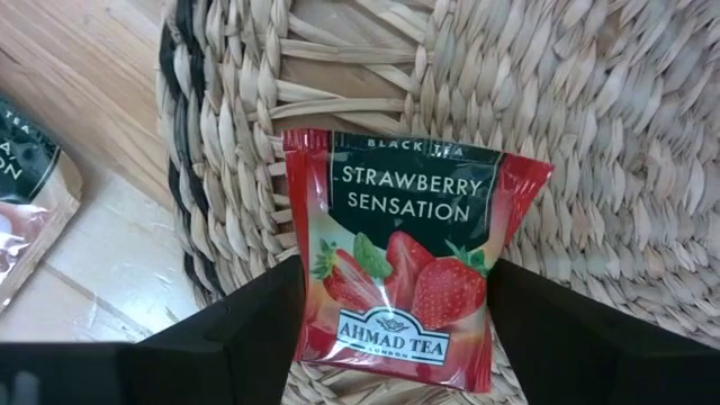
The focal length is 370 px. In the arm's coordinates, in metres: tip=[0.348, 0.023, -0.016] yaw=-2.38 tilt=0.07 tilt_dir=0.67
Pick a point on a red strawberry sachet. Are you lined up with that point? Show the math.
Red strawberry sachet: at (401, 276)
Going straight down, the gripper lands at: (397, 266)
Offset right in the image ≈ 0.001 m
Offset up in the image ≈ 0.009 m (measured parallel to the ground, though from here the point appears below the landing spot)
Image right, in the arm's axes = (cos(yaw), sin(yaw)) = (cos(-2.38), sin(-2.38)) = (-0.724, -0.690)
Image up, in the arm's axes = (-sin(yaw), cos(yaw)) = (0.690, -0.724)
Move = offset right * image right + offset up * image up = 0.001 * (-0.724, -0.690) + 0.009 * (0.690, -0.724) = (0.005, -0.007) m
Goal = tip + move = (0.348, 0.023) + (0.005, -0.007) = (0.353, 0.016) m
Length of the move = sqrt(0.005^2 + (-0.007)^2) = 0.009 m
Lined up (within 0.02 m)? 0.009 < 0.02, so yes
